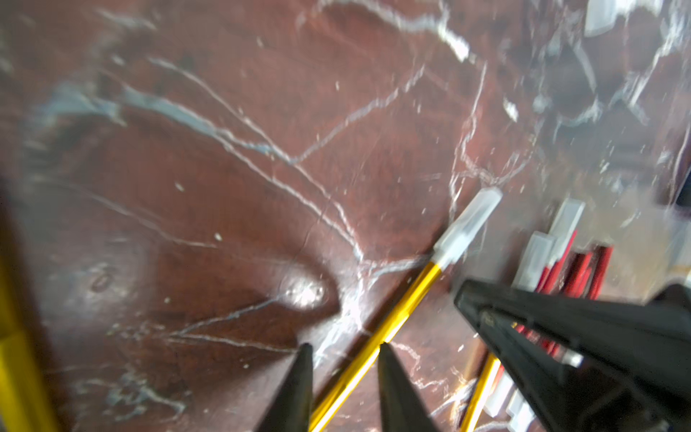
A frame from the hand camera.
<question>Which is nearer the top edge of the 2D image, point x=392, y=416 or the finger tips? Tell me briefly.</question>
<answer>The finger tips are nearer the top of the 2D image than point x=392, y=416.</answer>
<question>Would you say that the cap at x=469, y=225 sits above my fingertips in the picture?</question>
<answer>Yes.</answer>
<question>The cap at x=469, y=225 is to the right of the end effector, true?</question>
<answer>Yes.</answer>
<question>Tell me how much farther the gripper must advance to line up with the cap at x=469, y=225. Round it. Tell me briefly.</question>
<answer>Roughly 2 in.</answer>
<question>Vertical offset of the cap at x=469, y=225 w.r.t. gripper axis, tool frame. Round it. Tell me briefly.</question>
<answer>A correction of 1 in up.</answer>
